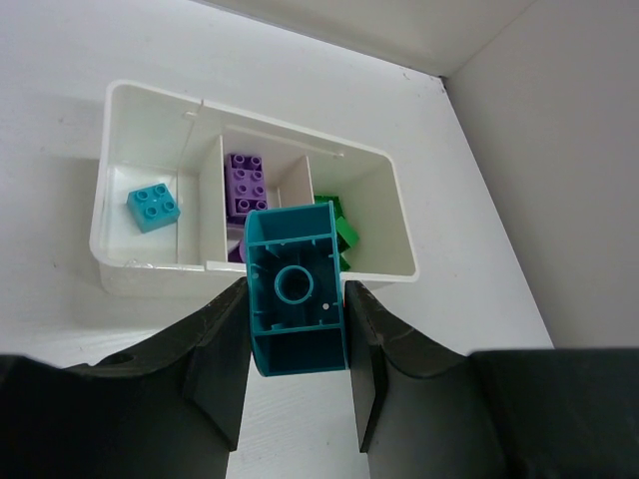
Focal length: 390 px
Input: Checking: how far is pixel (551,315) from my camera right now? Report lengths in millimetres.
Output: Depth: 652 mm.
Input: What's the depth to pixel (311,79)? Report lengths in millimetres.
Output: It's about 539 mm away.
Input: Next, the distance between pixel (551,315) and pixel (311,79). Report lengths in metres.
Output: It's about 0.544 m.
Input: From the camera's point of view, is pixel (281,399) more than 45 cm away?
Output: Nope
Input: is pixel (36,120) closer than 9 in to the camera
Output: Nope
